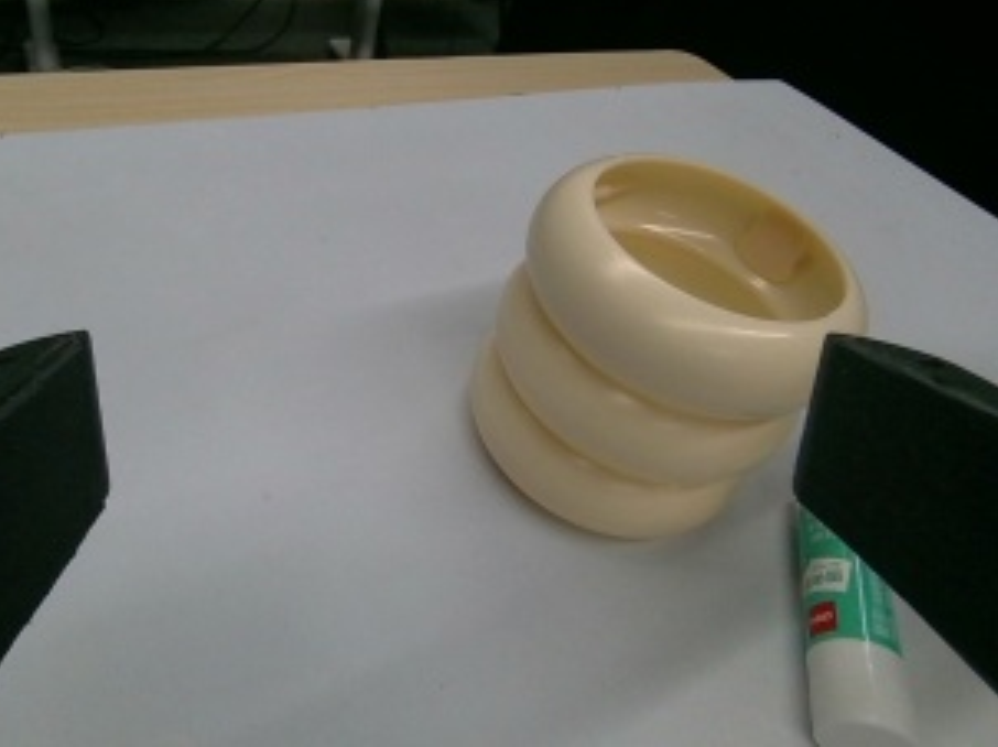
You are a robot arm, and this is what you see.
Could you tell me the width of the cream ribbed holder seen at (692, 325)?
9.4 cm.

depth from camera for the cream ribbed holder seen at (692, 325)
18.5 cm.

